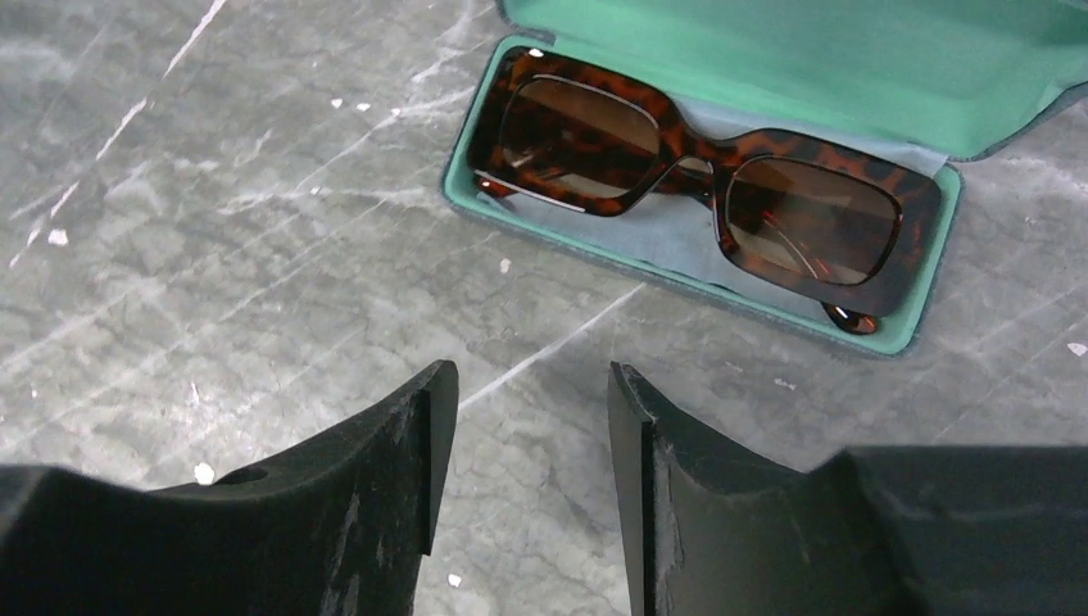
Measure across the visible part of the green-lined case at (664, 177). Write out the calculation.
Actual size ≈ 16.6 cm
Opposite edges: (443, 177), (960, 177)
Size in the image = 960 − 443 = 517 px
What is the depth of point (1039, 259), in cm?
18.5
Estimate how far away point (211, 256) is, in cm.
21.0
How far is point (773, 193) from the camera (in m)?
0.168
